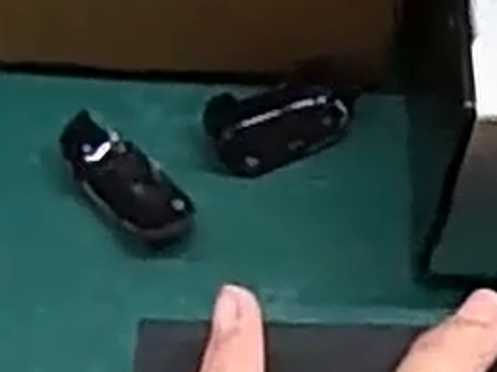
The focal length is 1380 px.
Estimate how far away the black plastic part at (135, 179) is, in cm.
38.0
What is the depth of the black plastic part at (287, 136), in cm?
39.2
